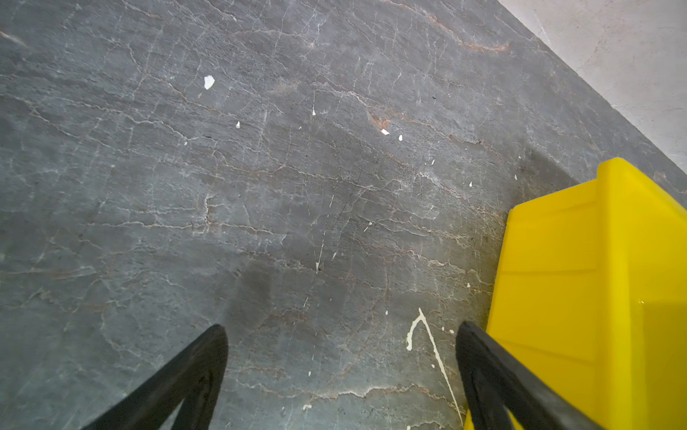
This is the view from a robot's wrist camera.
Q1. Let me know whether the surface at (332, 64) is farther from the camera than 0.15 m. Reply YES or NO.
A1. YES

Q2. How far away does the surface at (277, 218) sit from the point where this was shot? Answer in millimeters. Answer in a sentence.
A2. In camera coordinates, the surface at (277, 218) has a depth of 150 mm.

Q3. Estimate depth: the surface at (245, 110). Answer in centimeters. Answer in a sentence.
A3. Measured from the camera, the surface at (245, 110) is 16.2 cm away.

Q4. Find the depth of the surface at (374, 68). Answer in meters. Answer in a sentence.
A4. The surface at (374, 68) sits 0.208 m from the camera.

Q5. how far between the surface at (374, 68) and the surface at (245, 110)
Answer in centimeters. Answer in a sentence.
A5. The real-world distance between the surface at (374, 68) and the surface at (245, 110) is approximately 11.5 cm.

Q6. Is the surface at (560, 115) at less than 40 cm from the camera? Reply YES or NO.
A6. YES

